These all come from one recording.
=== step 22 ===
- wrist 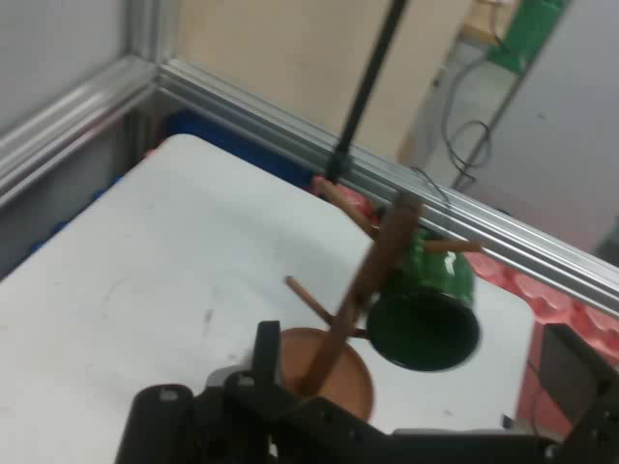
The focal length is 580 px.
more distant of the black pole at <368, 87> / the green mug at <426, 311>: The black pole
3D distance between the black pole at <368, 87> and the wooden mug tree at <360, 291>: 38.5cm
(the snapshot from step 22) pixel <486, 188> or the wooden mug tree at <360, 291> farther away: Pixel <486, 188>
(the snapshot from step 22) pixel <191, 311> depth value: 69.7cm
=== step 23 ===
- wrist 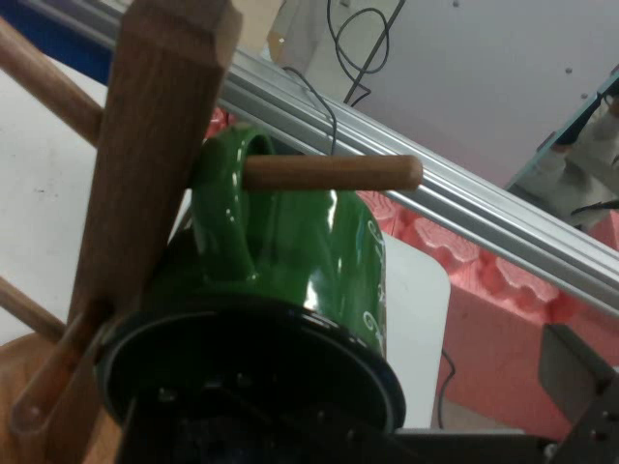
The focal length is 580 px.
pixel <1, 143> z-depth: 47.4cm
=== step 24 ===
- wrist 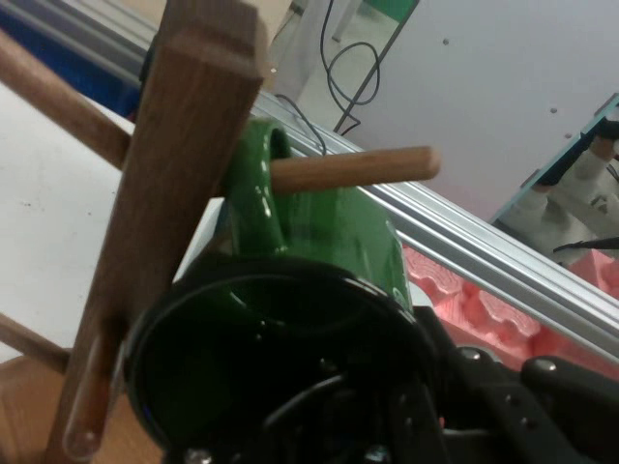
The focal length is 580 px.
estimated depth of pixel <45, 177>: 48.2cm
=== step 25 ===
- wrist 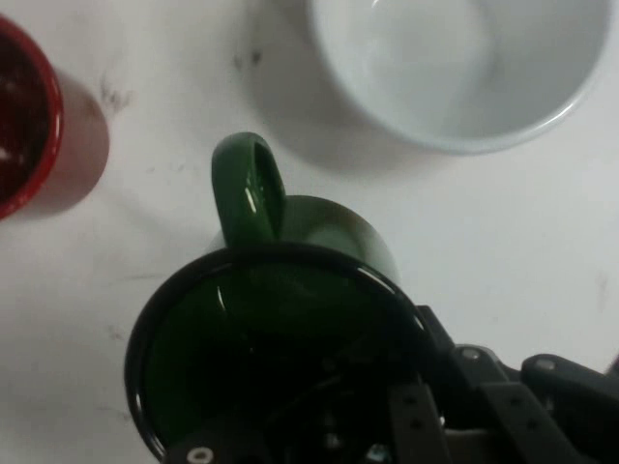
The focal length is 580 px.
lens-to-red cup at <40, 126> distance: 32.3cm
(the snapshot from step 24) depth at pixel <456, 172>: 92.2cm
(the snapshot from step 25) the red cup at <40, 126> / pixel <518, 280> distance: 28.3cm
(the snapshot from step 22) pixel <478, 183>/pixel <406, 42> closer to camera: Pixel <406, 42>
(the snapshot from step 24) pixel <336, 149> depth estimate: 72.9cm
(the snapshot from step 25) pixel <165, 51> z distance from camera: 33.5cm
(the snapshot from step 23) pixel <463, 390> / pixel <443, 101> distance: 60.2cm
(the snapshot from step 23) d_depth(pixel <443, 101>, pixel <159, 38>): 74.9cm
